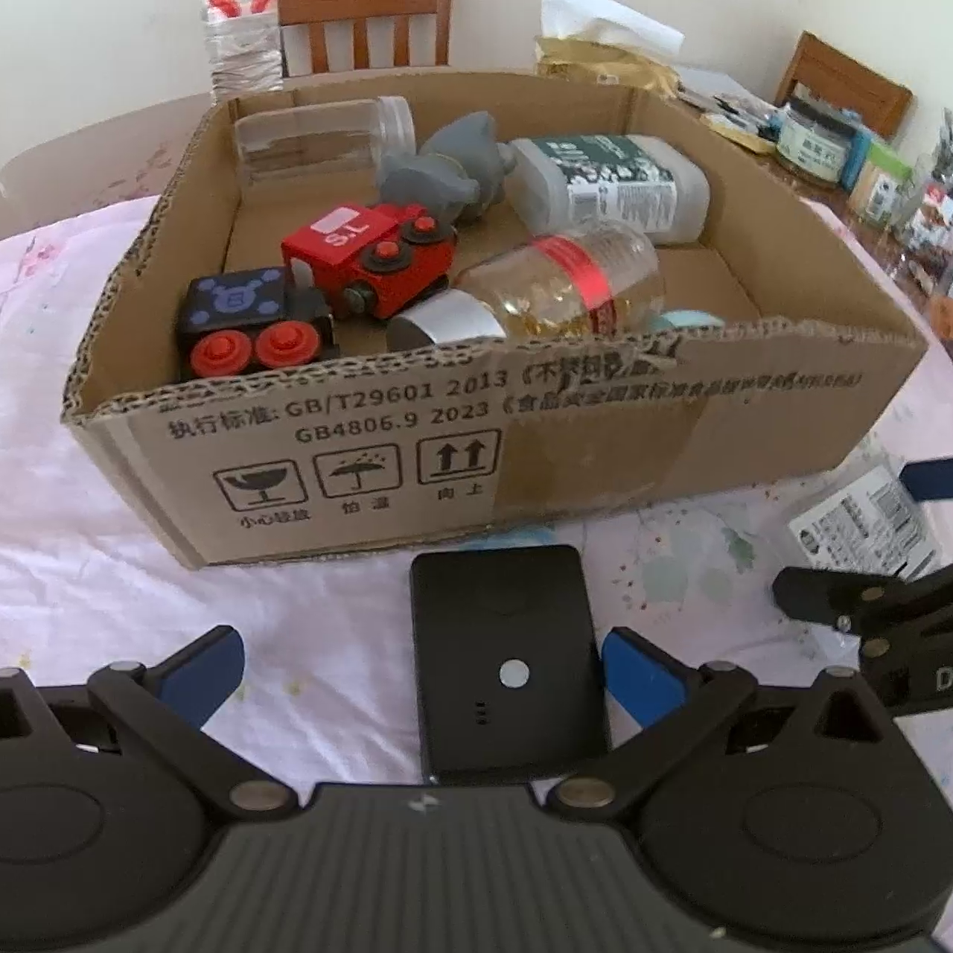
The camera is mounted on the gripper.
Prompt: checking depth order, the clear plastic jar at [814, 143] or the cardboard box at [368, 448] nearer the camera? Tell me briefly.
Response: The cardboard box is nearer the lens.

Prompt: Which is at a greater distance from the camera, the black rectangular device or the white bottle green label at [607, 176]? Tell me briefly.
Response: It would be the white bottle green label.

